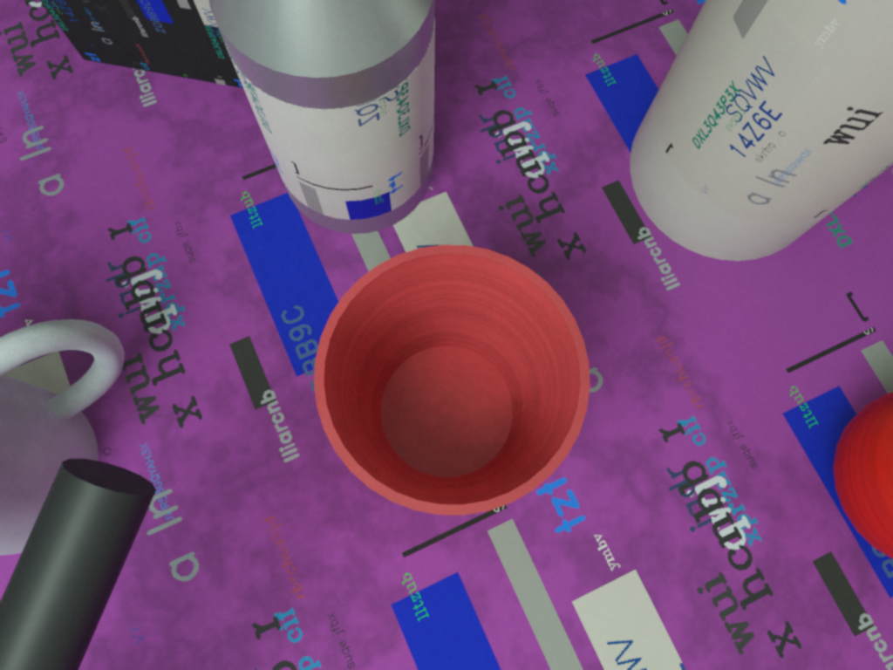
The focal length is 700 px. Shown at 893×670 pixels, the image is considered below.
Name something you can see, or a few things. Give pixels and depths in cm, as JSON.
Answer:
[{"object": "cup", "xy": [452, 379], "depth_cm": 28.9}]

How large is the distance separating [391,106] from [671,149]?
0.378 ft

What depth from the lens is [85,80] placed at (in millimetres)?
327

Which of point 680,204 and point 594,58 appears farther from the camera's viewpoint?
point 594,58

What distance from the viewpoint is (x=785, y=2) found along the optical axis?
191 millimetres

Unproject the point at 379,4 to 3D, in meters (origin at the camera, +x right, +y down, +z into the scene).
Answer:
(-0.019, -0.092, 0.195)

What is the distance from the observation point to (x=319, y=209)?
0.292m

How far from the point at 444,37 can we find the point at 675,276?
157 millimetres

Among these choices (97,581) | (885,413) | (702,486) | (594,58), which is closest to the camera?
(97,581)

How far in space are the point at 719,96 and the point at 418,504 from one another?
0.540 feet

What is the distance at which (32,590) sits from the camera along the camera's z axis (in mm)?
156

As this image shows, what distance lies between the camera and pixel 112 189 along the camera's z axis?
31.2 centimetres

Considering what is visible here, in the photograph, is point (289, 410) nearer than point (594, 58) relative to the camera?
Yes

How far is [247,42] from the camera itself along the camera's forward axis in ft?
0.658

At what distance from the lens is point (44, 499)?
0.808 ft

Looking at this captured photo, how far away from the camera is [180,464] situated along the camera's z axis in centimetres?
28.2

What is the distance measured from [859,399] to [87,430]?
31.7cm

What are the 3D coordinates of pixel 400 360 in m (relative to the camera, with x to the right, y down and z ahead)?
(-0.019, 0.011, 0.288)
